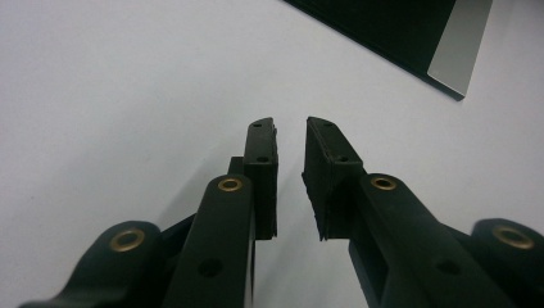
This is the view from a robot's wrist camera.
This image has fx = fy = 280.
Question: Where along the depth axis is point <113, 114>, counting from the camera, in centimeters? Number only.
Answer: 13.3

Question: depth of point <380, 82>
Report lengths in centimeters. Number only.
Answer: 17.7

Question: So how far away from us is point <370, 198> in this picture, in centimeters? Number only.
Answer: 7.0

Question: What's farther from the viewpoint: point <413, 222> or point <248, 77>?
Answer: point <248, 77>

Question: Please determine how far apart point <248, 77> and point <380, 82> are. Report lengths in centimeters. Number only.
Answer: 8.4

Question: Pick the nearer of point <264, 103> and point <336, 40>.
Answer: point <264, 103>

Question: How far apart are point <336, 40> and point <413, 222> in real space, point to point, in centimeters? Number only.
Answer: 15.5

